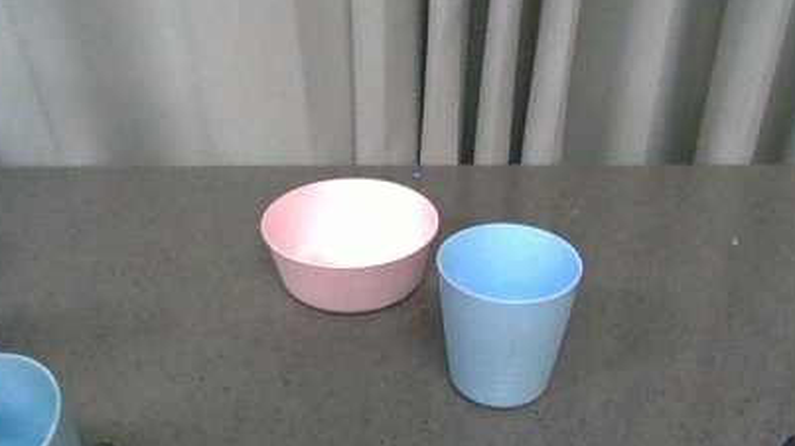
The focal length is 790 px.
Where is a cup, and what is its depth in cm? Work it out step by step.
Pixel: (509, 277)
Opposite edges: (508, 223), (508, 407)
Apparent span = 407 − 223 = 184 px
Actual span ≈ 10.5 cm
Depth = focal length × actual span / apparent span = 790 × 10.5 / 184 = 45.1 cm
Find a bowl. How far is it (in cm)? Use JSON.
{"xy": [348, 237], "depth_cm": 59.1}
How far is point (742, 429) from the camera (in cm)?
42.9
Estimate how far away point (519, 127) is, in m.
0.718
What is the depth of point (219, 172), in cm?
71.7
